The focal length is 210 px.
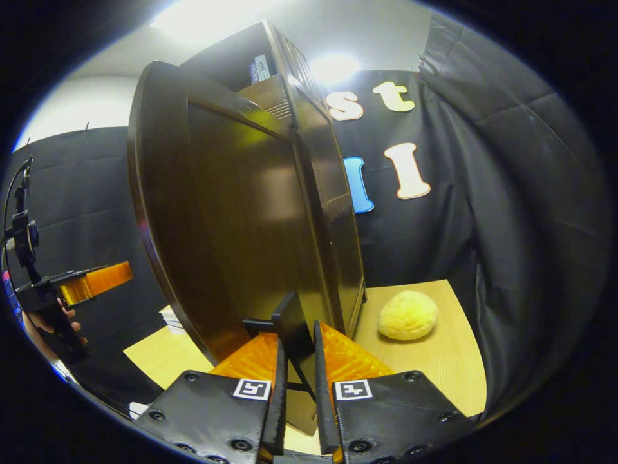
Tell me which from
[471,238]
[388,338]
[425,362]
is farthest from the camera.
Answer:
[471,238]

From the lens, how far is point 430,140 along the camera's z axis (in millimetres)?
853

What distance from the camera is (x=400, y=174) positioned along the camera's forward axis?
89.1 centimetres

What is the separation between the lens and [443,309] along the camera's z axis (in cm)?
55.4

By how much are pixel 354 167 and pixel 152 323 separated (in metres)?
1.575

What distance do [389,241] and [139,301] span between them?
151.9 centimetres

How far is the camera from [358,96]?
2.955 feet

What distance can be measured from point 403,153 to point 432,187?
0.784 ft

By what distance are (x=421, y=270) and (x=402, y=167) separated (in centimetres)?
58.4

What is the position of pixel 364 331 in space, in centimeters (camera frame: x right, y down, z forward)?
(17.7, 35.5, 56.6)

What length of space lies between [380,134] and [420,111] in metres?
0.347

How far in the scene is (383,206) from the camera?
915 millimetres

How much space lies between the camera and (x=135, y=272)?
0.926m

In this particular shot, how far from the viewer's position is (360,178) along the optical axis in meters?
0.889

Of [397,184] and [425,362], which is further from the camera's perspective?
[397,184]

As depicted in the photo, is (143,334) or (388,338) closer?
(388,338)

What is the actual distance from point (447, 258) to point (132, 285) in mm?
1839

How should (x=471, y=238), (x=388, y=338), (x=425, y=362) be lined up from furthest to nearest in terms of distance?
(x=471, y=238) > (x=388, y=338) > (x=425, y=362)

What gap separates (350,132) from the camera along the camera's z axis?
922mm

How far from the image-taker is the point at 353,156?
929mm

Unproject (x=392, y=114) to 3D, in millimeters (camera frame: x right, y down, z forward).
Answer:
(456, -725, 882)

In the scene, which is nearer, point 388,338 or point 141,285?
point 388,338

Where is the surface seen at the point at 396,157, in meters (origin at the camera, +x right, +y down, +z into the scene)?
(0.433, -0.416, 0.889)
